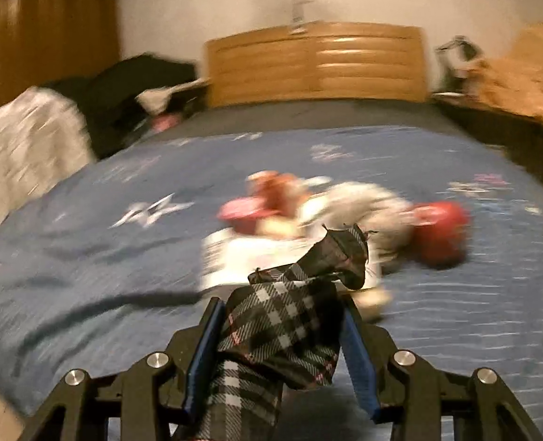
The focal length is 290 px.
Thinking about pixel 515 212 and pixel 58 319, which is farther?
pixel 515 212

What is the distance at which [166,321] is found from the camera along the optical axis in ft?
0.783

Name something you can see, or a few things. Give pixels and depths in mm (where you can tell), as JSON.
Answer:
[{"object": "wooden headboard", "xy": [316, 65], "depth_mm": 1635}, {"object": "white cover", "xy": [15, 159]}, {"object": "blue bed", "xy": [67, 263], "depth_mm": 342}]

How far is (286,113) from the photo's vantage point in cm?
133.2

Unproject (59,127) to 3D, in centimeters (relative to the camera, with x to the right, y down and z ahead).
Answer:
(-99.8, -45.0, 103.4)

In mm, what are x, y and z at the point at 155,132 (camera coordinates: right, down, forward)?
(-665, -507, 1513)

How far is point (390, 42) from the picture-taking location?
1438mm

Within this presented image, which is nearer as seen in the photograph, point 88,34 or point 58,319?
point 58,319

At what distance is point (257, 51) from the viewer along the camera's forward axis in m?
1.699

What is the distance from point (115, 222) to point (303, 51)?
1.667 meters

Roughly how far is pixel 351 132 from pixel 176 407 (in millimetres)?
902

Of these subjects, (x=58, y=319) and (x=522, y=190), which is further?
(x=522, y=190)

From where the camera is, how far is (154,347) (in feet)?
0.689

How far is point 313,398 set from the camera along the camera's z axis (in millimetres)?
160

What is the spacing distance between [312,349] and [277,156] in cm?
63.6

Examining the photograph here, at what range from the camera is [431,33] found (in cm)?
134.7

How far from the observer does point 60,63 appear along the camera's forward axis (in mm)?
1348
